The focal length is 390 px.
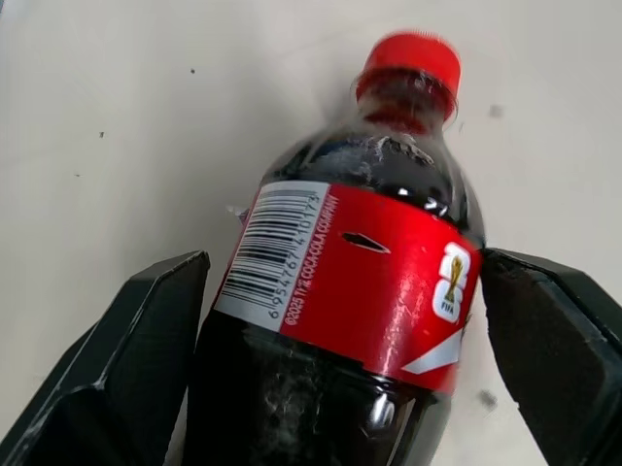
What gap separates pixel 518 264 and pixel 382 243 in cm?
3.1

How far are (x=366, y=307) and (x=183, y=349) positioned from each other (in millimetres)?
41

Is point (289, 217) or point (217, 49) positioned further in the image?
point (217, 49)

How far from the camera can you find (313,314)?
0.070 metres

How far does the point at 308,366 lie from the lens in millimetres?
68

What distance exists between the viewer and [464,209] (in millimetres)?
85

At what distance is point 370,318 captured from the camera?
0.069 meters

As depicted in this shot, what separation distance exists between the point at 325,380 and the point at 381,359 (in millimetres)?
11

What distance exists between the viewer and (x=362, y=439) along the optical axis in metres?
0.066

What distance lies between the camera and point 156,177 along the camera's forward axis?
13.9cm

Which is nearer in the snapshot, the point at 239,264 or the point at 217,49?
the point at 239,264

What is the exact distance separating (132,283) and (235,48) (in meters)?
0.120

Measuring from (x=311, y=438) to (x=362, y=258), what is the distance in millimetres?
34

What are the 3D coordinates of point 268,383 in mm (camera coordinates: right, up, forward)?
(-7, -27, 69)

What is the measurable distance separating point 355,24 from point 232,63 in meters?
0.051

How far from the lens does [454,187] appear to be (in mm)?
85

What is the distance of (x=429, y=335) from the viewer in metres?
0.074

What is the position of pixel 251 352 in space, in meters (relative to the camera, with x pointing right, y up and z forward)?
(-0.010, -0.022, 0.071)

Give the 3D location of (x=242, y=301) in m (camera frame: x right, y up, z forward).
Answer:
(-0.012, -0.013, 0.075)

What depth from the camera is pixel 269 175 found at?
0.089 m

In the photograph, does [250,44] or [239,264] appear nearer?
[239,264]
